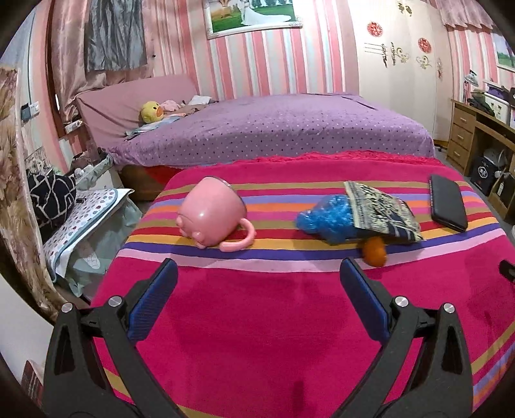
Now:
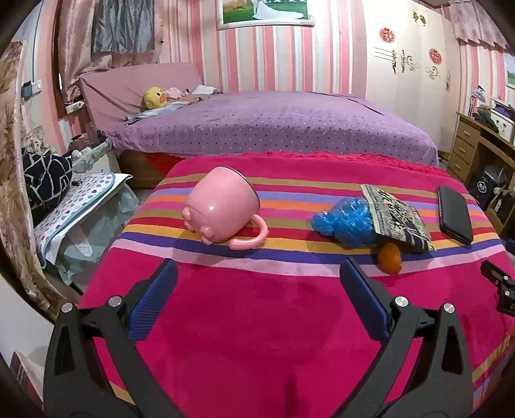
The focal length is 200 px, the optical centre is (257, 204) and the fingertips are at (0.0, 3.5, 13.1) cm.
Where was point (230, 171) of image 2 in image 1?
[217, 180]
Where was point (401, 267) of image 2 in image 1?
[386, 259]
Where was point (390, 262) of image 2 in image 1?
[374, 255]
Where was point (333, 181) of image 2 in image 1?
[319, 181]
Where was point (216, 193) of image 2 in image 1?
[205, 201]
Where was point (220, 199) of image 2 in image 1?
[209, 206]
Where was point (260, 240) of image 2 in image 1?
[248, 241]
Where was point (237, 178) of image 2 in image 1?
[222, 186]
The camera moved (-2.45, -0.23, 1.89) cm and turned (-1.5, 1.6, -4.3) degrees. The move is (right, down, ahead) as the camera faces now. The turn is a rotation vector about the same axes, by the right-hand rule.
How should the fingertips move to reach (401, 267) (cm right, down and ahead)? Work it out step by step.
Match in image 1: (386, 259)
Lens distortion: too large to triangulate
Depth ≈ 16.8 cm
Right of the camera ≈ 15.7 cm
Down from the camera ≈ 6.9 cm
From the fingertips = (right, down, depth) - fingertips = (15.7, 6.9, 16.8) - (0.0, 3.5, 13.1) = (15.7, 3.4, 3.7) cm
Is that point where the fingertips would close? no
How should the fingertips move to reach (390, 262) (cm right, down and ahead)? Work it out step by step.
Match in image 1: (374, 255)
Lens distortion: too large to triangulate
Depth ≈ 17.4 cm
Right of the camera ≈ 14.4 cm
Down from the camera ≈ 6.3 cm
From the fingertips = (right, down, depth) - fingertips = (14.4, 6.3, 17.4) - (0.0, 3.5, 13.1) = (14.4, 2.8, 4.3) cm
Is that point where the fingertips would close? no
